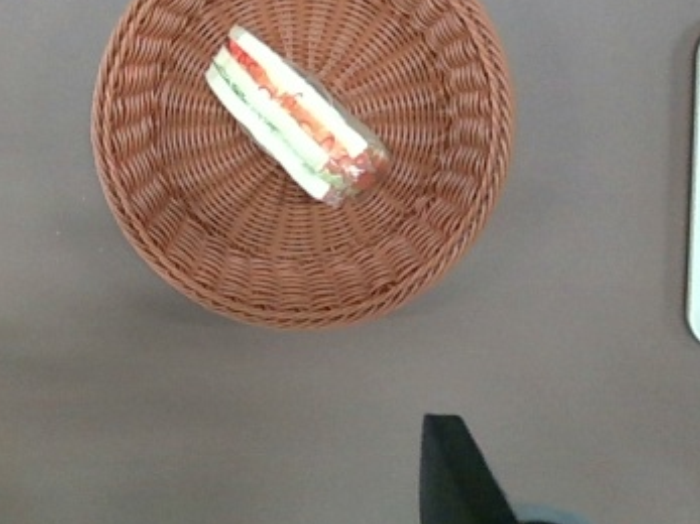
Find the gripper displacement, left-right and up-down in the camera view, that aligns it with the sandwich @ 299,113. (Unit: centimetres)
Answer: Right: 4.2 cm and up: 3.5 cm.
Does reaching the basket @ 144,166 mean moving the hand left or right?
Answer: Left.
How far must I push the gripper forward so the fingertips line up with the basket @ 144,166? (Unit: centimetres)
Answer: 42.2 cm.
